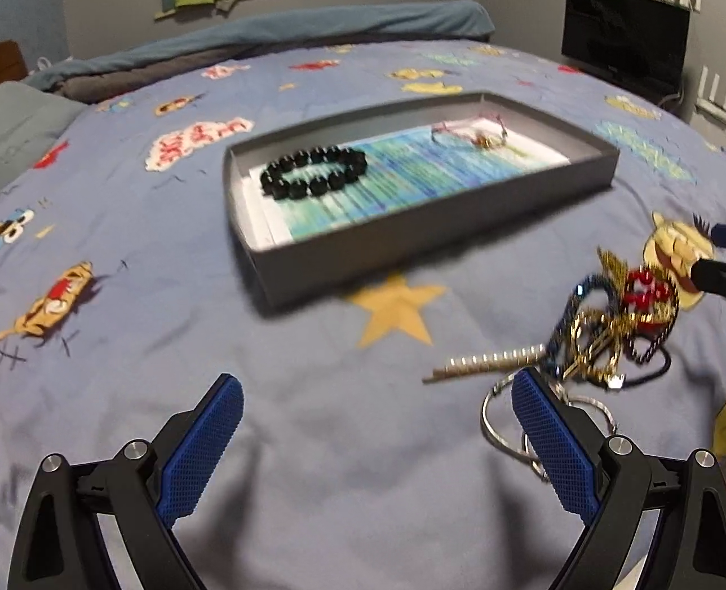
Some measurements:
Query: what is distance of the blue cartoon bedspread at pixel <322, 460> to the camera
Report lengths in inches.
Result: 5.2 inches
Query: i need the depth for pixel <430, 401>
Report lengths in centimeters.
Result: 14.9 centimeters
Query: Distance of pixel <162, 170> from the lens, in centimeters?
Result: 32.7 centimeters
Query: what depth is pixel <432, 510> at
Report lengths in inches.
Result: 4.7 inches
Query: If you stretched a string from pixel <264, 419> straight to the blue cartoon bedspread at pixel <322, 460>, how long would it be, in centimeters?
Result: 3.0 centimeters
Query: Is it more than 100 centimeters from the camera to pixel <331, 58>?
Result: no
